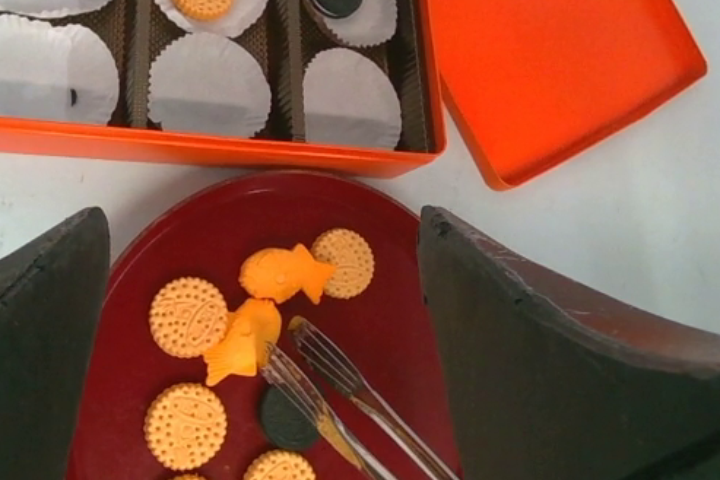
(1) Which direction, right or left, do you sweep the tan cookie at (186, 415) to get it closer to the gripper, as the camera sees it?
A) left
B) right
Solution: B
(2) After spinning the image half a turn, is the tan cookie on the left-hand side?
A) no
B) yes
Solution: A
